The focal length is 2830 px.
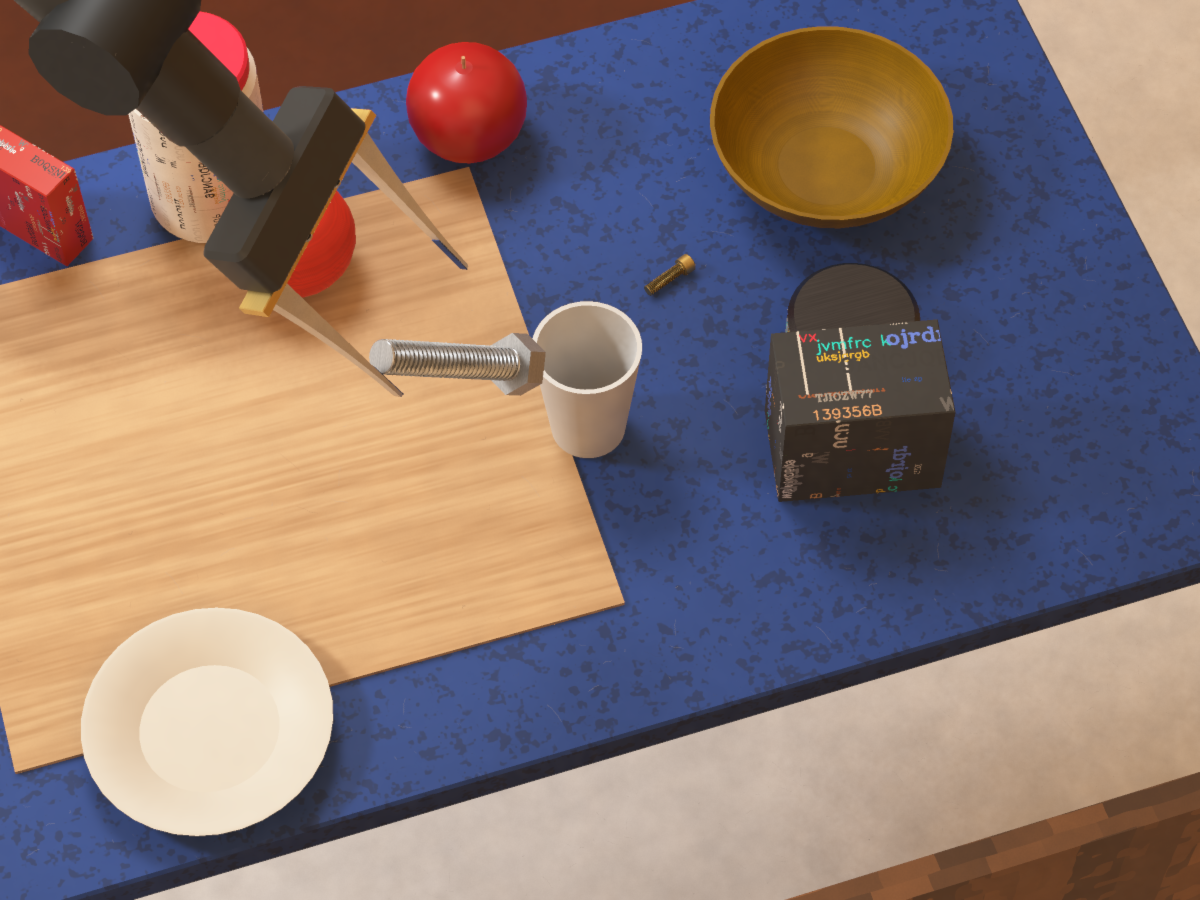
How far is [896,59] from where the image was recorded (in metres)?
1.898

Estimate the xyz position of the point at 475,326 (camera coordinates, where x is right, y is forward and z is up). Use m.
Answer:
(-0.081, 1.839, 0.080)

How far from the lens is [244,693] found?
169.8 centimetres

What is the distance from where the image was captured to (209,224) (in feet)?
6.067

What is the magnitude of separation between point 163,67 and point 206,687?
0.463 metres

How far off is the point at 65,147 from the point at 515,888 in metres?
0.795

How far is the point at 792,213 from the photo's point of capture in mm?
1823

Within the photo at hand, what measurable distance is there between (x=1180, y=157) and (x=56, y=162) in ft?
5.215

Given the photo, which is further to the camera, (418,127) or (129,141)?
(129,141)

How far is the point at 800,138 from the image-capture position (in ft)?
6.282

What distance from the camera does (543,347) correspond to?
1.740 metres

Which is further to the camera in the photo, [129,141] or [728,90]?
[129,141]

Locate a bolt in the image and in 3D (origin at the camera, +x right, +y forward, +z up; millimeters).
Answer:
[671,274], at (47, 1852, 115)

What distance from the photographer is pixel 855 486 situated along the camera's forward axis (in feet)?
5.789

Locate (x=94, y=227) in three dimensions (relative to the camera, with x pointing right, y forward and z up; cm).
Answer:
(-33.7, 188.5, 14.8)

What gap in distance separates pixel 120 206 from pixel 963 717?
1.142m

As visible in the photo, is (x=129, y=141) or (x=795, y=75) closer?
(x=795, y=75)

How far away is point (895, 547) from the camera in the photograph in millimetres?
1755
